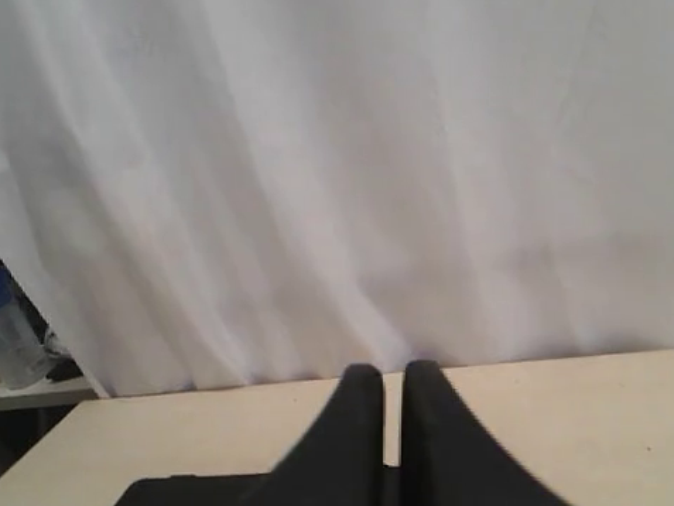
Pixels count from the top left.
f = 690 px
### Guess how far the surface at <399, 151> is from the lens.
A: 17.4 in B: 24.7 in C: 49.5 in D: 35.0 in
B: 24.7 in

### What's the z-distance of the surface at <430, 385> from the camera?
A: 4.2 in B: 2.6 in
A: 4.2 in

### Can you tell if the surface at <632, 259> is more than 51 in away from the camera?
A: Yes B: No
B: No

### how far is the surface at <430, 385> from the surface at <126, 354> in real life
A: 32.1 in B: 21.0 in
A: 32.1 in

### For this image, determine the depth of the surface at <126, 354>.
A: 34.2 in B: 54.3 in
A: 34.2 in

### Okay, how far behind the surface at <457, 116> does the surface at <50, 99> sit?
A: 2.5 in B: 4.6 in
B: 4.6 in

